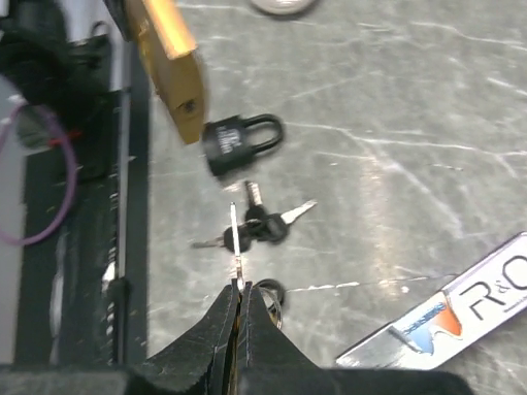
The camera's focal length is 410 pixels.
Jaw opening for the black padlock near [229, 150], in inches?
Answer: 2.0 inches.
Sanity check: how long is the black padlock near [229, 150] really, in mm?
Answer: 86 millimetres.
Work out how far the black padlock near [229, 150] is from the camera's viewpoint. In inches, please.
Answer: 16.4 inches.
